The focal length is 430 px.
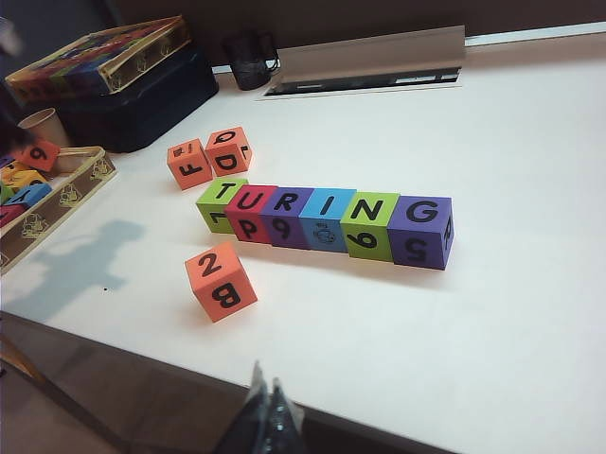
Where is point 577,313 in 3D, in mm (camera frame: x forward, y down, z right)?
(343, 70, 213)

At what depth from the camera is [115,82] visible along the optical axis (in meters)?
0.819

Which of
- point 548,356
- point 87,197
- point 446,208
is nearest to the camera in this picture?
point 548,356

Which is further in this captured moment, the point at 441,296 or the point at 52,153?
the point at 52,153

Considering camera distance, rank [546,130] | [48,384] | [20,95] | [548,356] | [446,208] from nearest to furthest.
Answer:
[548,356]
[446,208]
[546,130]
[20,95]
[48,384]

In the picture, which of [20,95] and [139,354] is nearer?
[139,354]

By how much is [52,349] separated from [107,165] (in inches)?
44.08

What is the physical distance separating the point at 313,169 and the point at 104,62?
49.3 centimetres

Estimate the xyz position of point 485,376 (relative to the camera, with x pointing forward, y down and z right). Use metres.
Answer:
(0.325, 0.113, 0.132)

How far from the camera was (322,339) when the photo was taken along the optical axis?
0.388 m

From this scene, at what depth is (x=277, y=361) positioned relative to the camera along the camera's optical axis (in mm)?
383

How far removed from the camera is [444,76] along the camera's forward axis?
71.9 cm

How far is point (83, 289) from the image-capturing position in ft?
1.762

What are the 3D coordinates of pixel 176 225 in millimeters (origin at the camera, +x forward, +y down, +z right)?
(593, 0, -182)

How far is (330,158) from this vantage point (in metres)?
0.618

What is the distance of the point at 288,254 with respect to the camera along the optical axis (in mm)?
486

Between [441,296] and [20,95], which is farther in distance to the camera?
[20,95]

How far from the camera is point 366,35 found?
82.8 cm

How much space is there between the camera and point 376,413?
12.81 inches

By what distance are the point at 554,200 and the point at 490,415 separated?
245mm

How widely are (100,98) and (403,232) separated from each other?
2.262 ft

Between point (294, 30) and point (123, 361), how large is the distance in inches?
27.64

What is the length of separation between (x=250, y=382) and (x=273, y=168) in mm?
345
